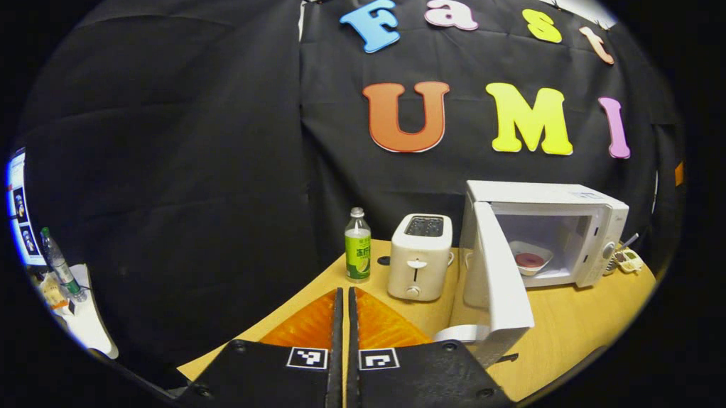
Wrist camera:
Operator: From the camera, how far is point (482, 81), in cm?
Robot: 61.9 centimeters
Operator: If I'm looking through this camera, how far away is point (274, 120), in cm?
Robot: 67.7 centimeters
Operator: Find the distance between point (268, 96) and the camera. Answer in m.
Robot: 0.640 meters
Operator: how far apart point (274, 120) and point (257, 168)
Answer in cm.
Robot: 19.4 centimeters
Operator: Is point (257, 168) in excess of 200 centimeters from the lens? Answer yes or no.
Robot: No
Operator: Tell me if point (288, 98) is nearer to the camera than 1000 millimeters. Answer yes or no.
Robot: Yes
